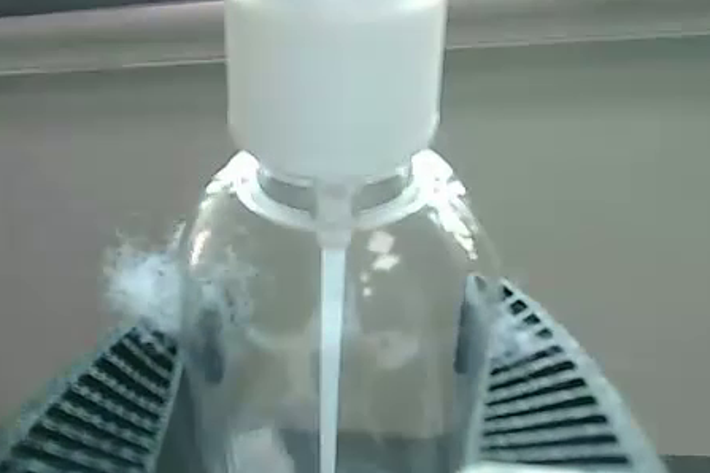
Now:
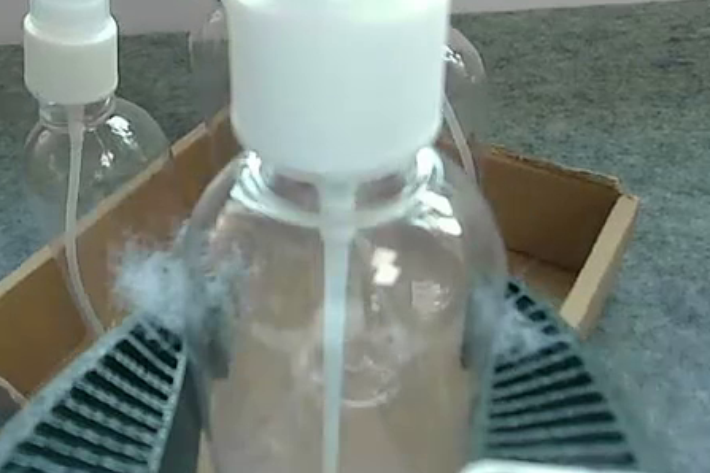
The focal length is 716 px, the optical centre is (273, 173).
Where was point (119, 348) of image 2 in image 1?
on the gripper
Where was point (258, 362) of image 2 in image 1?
moved
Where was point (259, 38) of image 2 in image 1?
moved
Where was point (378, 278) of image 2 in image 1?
moved
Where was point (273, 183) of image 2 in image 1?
moved
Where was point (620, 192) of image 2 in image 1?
out of view
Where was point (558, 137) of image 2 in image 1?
out of view
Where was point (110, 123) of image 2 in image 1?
out of view
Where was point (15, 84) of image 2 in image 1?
out of view
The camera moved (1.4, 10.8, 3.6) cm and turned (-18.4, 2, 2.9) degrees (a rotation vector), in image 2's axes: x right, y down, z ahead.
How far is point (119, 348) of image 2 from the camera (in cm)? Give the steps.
Match in image 1: it moves with the camera, so can't triangulate
Depth ≈ 9.7 cm
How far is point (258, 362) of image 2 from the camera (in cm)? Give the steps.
Match in image 1: it moved, so can't triangulate
Depth ≈ 8.2 cm
